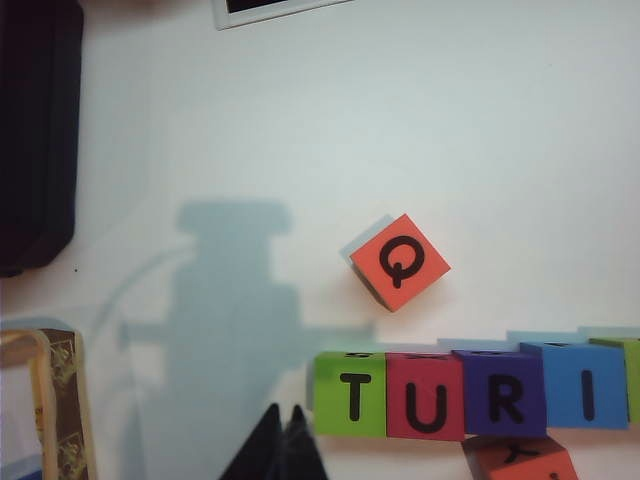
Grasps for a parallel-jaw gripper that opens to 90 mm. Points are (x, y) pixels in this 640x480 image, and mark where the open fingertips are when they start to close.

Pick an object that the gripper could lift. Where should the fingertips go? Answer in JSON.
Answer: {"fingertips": [[360, 295], [435, 236]]}

